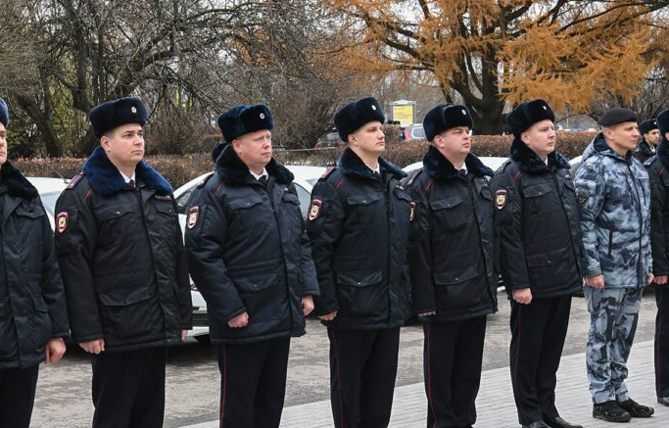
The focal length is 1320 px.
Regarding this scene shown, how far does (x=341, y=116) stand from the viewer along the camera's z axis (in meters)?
7.59

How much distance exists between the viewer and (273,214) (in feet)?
23.2

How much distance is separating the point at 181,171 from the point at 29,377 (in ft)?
47.3

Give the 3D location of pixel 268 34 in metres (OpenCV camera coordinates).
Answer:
(-1.29, -3.52, 26.11)

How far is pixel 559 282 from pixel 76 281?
138 inches

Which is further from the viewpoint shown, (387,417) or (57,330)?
(387,417)

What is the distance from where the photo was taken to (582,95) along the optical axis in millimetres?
36324

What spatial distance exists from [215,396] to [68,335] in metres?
4.35

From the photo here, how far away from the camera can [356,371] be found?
296 inches

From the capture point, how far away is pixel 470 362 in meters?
8.18

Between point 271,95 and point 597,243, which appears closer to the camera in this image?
point 597,243

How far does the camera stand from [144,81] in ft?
84.4

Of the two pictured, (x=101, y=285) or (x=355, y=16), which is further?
(x=355, y=16)

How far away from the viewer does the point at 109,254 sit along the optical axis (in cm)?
644

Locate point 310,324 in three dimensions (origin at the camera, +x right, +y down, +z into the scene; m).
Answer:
(-0.27, 1.22, 14.53)

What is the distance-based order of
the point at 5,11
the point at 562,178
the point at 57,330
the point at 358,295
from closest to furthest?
the point at 57,330 < the point at 358,295 < the point at 562,178 < the point at 5,11

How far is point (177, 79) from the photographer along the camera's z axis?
1008 inches

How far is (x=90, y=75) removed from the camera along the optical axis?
26.1 meters

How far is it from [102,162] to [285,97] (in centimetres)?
2291

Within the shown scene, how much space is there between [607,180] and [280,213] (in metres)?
2.89

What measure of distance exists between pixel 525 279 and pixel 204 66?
17763mm

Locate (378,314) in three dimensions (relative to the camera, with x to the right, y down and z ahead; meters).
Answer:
(0.25, 0.57, 7.44)

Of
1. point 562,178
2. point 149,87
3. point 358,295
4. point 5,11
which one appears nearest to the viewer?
point 358,295
